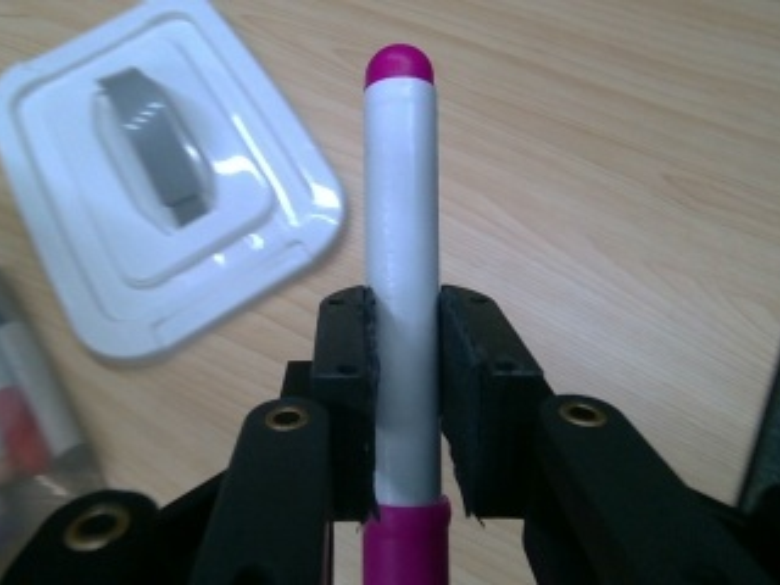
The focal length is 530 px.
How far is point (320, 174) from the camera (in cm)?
30.6
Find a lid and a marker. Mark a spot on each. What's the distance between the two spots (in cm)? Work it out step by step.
Lid: at (176, 186), depth ≈ 29.3 cm
Marker: at (405, 537), depth ≈ 8.9 cm
Difference across the image ≈ 14.8 cm
Depth difference = 29.3 - 8.9 = 20.4 cm
Total distance = sqrt(difference across the image^2 + depth difference^2) = sqrt(14.8^2 + 20.4^2) = 25.2 cm
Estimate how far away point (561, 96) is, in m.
0.32
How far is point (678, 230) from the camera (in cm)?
28.7
